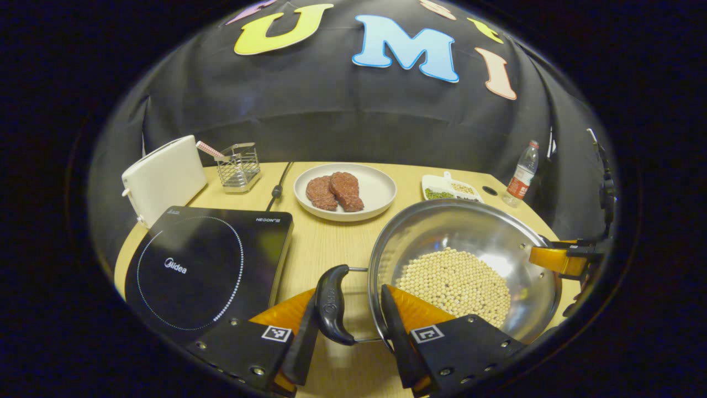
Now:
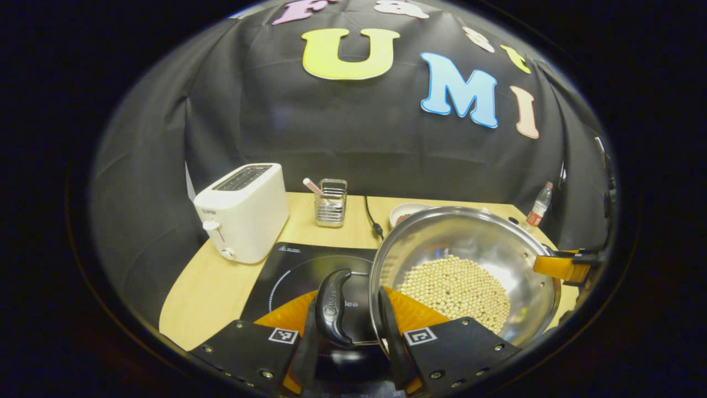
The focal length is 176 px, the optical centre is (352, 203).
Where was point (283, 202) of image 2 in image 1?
[195, 170]
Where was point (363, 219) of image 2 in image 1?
[274, 183]
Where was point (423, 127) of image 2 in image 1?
[358, 82]
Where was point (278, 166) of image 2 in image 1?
[190, 137]
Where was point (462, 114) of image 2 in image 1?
[407, 66]
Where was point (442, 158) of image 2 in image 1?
[386, 115]
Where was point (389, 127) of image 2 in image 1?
[314, 85]
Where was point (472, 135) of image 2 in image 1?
[424, 89]
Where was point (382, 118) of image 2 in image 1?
[305, 77]
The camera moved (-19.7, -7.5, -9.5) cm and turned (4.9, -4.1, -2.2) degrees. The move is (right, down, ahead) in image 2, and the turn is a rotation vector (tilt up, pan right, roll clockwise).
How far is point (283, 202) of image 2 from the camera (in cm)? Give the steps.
Same point in image 1: (195, 170)
Lens distortion: too large to triangulate
Estimated depth ~ 44.7 cm
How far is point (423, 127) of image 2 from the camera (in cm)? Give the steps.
Same point in image 1: (358, 82)
Lens distortion: too large to triangulate
Estimated depth ~ 54.3 cm
